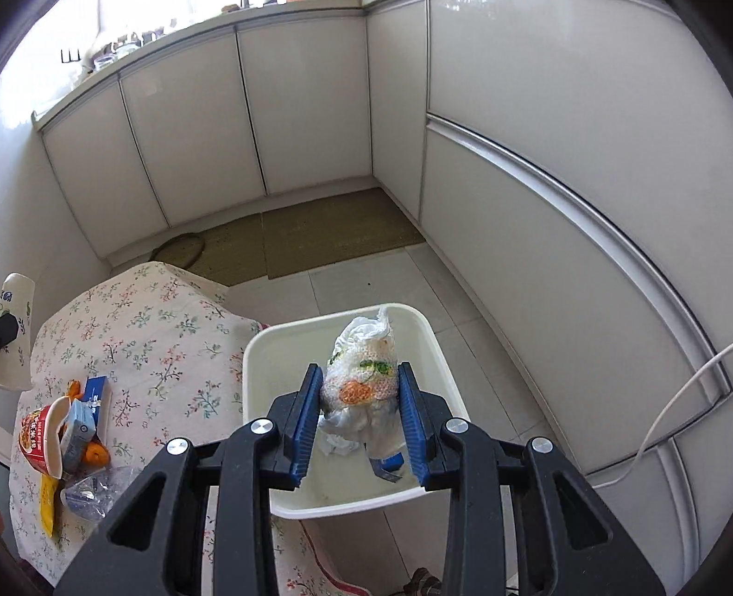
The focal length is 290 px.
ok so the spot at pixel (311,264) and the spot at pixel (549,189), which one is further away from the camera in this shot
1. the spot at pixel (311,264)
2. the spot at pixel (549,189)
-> 1. the spot at pixel (311,264)
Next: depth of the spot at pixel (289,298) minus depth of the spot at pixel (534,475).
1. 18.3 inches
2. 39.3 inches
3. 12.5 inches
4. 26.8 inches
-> 4. 26.8 inches
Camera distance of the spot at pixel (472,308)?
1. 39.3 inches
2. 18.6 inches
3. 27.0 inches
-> 3. 27.0 inches
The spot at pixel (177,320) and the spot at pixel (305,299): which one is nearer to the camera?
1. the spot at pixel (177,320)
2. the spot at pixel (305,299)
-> 1. the spot at pixel (177,320)
